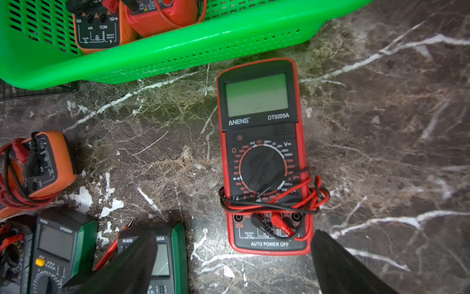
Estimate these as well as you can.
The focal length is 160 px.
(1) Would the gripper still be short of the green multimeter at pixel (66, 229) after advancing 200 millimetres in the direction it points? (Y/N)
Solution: N.
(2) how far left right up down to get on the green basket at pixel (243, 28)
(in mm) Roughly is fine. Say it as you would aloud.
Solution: Right by six millimetres, up by one hundred five millimetres.
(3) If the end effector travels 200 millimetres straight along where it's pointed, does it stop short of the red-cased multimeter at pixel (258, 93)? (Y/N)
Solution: N.
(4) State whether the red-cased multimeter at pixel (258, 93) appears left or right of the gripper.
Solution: Right.
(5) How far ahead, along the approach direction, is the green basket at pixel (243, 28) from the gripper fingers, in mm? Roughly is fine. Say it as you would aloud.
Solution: Sixty-nine millimetres.
